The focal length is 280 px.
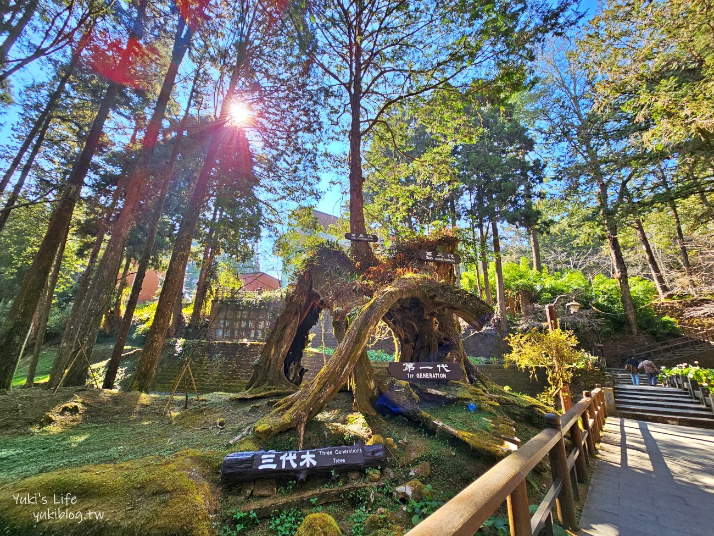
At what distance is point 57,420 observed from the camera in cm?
420

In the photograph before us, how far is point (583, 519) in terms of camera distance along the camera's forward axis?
2.67m

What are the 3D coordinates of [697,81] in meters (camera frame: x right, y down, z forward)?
(7.82, -4.28, 6.43)

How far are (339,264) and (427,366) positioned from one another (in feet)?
10.4

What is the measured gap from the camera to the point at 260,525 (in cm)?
232

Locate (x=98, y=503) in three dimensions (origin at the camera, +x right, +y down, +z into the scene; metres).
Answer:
(-1.89, 1.72, 2.05)

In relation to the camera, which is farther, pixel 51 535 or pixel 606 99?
pixel 606 99

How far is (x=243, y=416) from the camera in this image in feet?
15.2

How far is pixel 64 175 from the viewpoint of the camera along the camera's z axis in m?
9.30

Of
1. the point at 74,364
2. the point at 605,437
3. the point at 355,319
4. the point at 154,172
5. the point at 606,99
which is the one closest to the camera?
the point at 355,319

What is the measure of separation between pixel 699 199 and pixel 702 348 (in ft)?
22.2

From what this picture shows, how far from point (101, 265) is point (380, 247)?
6.78 m

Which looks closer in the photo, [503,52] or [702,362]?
[503,52]

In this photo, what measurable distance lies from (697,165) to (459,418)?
11.0 meters

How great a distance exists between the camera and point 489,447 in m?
3.61

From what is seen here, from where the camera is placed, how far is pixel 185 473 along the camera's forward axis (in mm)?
2457

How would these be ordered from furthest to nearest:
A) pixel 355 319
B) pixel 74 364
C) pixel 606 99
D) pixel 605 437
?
pixel 606 99
pixel 74 364
pixel 605 437
pixel 355 319

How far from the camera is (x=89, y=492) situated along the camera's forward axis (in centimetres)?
212

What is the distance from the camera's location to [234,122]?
8.27 metres

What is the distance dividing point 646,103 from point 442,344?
7.84 metres

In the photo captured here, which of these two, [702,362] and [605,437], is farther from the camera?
[702,362]

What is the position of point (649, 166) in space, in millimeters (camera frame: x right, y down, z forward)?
(9628, -3345, 9234)

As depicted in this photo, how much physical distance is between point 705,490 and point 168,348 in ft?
45.8
